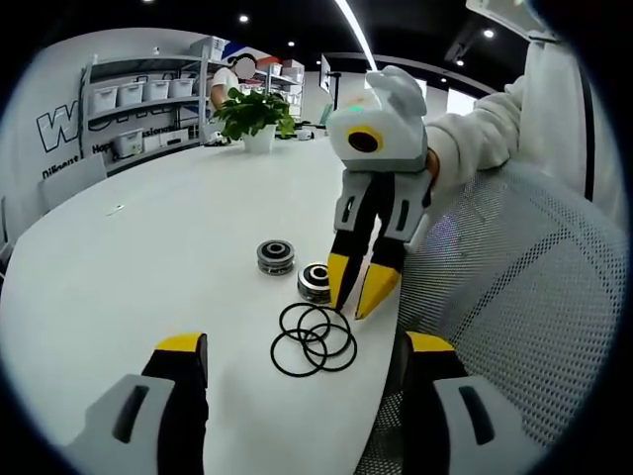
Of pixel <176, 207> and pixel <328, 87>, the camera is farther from pixel <328, 87>.
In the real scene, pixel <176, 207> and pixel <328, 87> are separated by 226.0 cm, point to point.
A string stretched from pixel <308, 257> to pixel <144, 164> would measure 105.0 cm.
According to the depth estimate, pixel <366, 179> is 18.4 cm from the camera.
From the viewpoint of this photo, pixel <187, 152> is 90.3 cm away.
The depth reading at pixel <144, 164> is 74.6 cm.
